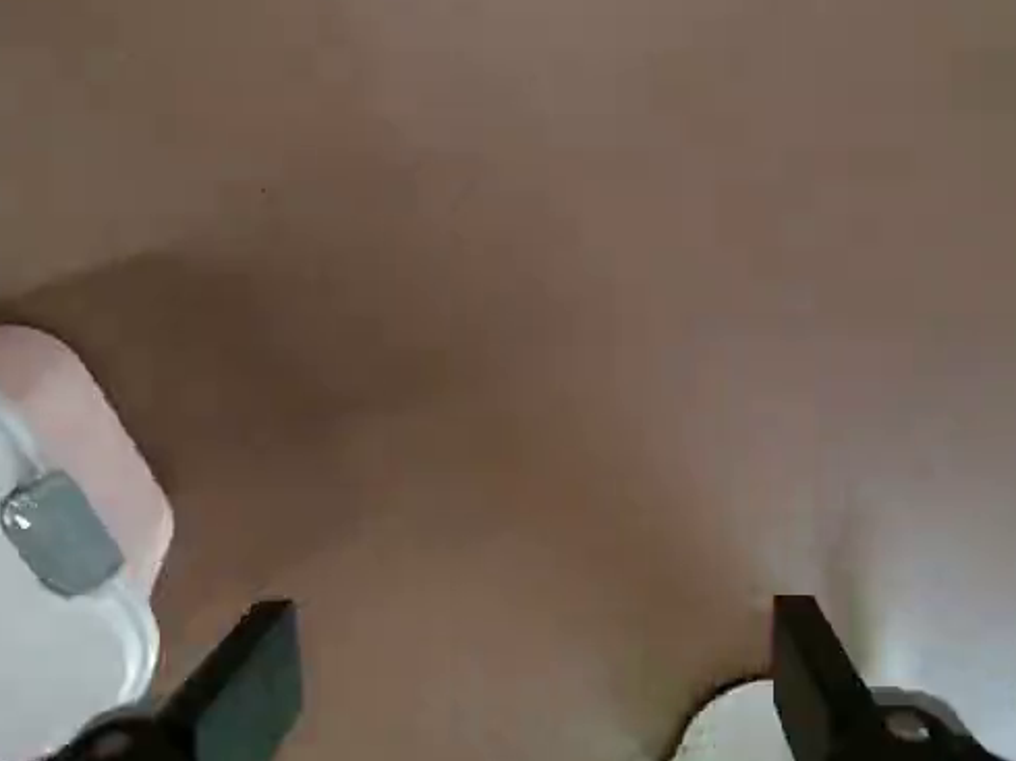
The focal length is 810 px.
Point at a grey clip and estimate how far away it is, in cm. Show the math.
Position in the image: (63, 533)
Opposite edges: (22, 483), (97, 587)
Apparent span = √((97 − 22)² + (587 − 483)²) = 128 px
True span ≈ 7.0 cm
Depth = focal length × true span ÷ apparent span = 810 × 7.0 ÷ 128 = 44.3 cm
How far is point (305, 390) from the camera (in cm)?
53.1
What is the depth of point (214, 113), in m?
0.459
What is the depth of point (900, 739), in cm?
9.1
